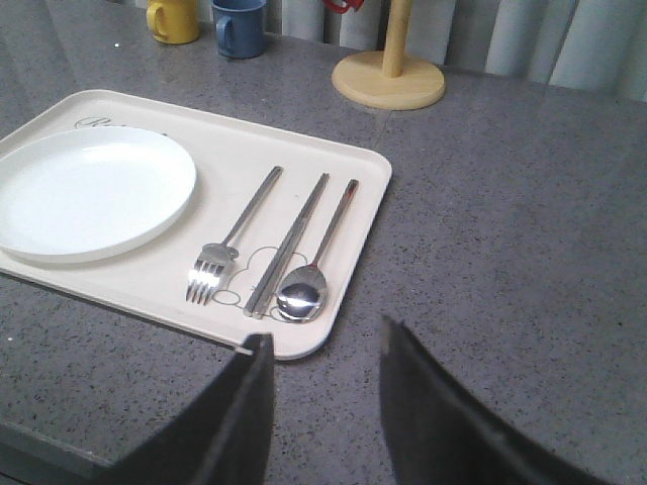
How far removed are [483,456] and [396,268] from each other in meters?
0.353

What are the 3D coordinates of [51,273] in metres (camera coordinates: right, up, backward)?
(-0.211, -0.033, -0.394)

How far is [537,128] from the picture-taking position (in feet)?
1.961

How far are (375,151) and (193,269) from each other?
0.824 ft

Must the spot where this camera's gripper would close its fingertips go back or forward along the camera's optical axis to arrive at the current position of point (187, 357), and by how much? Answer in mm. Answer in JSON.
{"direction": "forward", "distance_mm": 229}

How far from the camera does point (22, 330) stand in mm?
355

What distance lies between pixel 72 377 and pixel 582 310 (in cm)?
37.5

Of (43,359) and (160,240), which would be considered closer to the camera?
(43,359)

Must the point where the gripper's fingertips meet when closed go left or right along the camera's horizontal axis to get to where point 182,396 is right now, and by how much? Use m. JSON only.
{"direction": "left", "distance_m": 0.092}

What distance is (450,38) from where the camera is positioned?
71.1 cm

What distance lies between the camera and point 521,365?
13.89 inches

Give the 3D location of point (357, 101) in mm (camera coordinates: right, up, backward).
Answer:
(46, 162, -626)

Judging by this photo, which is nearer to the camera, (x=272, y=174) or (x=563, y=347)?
(x=563, y=347)

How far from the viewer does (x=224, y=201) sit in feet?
1.537

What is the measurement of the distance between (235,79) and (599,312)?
497mm

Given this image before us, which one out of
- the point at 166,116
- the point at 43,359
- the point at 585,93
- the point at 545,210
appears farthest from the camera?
the point at 585,93

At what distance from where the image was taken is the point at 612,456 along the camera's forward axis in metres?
0.308

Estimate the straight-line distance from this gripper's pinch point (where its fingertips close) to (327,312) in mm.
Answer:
262

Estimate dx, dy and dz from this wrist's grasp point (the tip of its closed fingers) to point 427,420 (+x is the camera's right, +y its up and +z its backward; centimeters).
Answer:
(1.4, 0.2, 3.8)

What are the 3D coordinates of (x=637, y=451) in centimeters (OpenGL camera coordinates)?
(19.7, -13.7, -31.1)

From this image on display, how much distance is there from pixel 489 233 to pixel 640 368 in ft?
0.508

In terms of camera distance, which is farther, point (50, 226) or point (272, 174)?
point (272, 174)

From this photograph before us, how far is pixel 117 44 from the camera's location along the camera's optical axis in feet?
2.334

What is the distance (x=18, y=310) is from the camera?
0.367 m

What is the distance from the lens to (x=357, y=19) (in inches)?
28.50

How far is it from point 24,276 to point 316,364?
0.236m

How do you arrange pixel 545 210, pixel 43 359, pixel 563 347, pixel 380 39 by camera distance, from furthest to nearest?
pixel 380 39 → pixel 545 210 → pixel 563 347 → pixel 43 359
